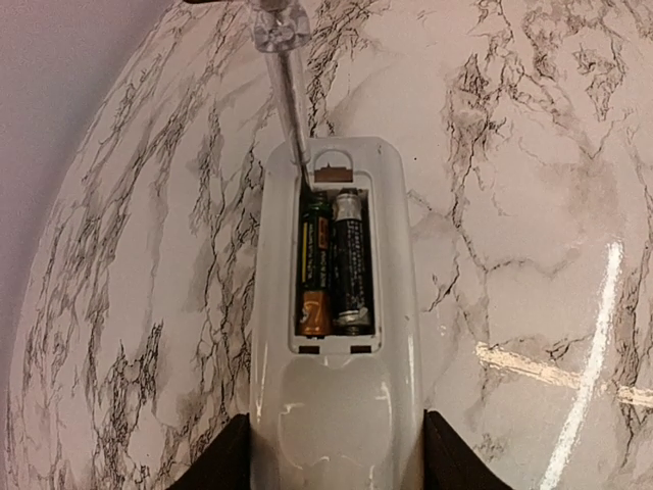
depth check: the spot at pixel x=63, y=333 vs the spot at pixel x=442, y=226, which is farther
[A] the spot at pixel x=442, y=226
[B] the spot at pixel x=63, y=333
Answer:
[B] the spot at pixel x=63, y=333
What's the 3D distance the spot at pixel x=63, y=333 to the spot at pixel x=442, y=226?
[A] 0.087 metres
[B] 0.386 metres
[C] 0.184 metres
[D] 0.811 metres
Answer:
[B] 0.386 metres
How far off is the spot at pixel x=434, y=165 from the spot at pixel x=611, y=139?
[A] 0.121 metres
[B] 0.083 metres
Answer:
[A] 0.121 metres
In this picture, how far from the camera is the spot at pixel x=434, y=165?
[A] 0.072 metres
[B] 0.119 metres
[C] 0.197 metres
Answer:
[C] 0.197 metres
